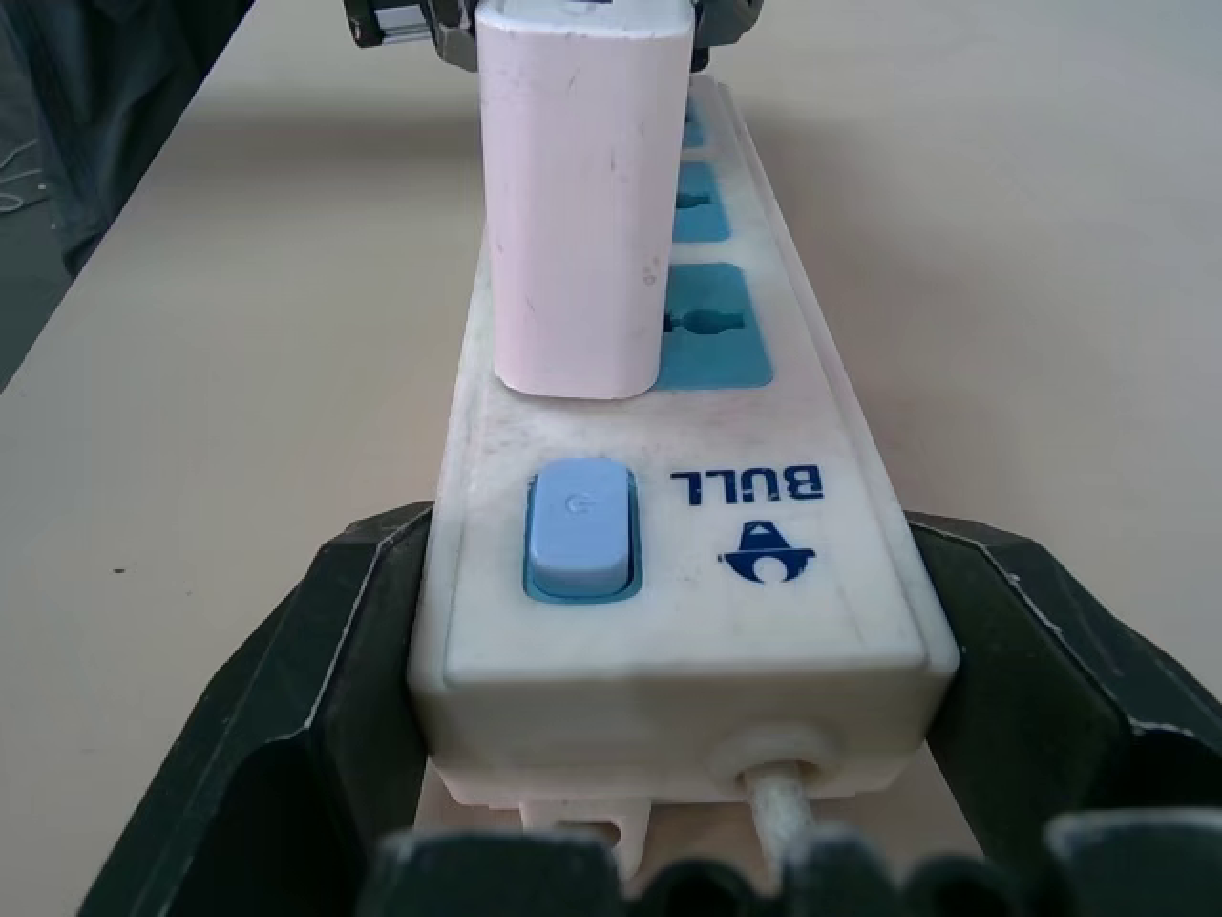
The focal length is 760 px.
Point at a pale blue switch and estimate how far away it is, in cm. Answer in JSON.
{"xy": [579, 539], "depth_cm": 8.0}
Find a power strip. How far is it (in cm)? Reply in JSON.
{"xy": [778, 631], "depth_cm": 7.5}
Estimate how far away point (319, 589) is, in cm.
6.9
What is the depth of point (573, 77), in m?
0.078
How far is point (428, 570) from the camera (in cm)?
8.1
